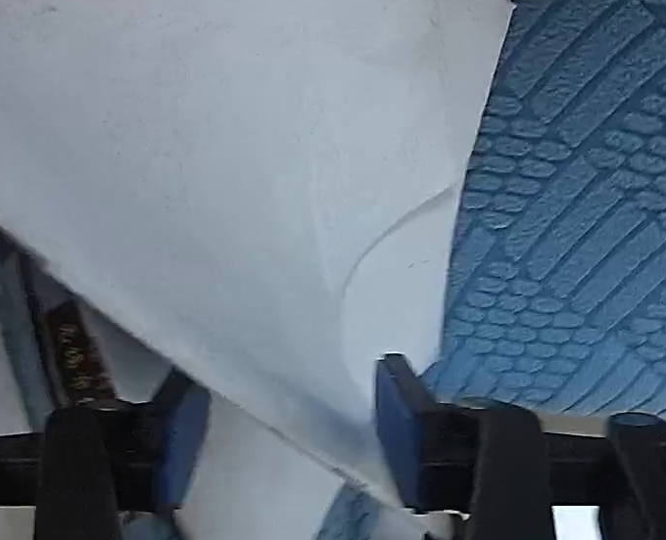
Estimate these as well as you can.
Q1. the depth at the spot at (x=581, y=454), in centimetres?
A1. Looks like 9.4 cm.

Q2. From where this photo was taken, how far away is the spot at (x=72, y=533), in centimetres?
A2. The depth is 6.9 cm.

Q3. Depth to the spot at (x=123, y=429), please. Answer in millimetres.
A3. It's roughly 96 mm from the lens.

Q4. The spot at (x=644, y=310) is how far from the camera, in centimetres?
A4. It's about 27.1 cm away.

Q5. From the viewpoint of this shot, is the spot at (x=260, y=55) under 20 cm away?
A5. Yes

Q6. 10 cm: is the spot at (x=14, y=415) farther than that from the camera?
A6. Yes

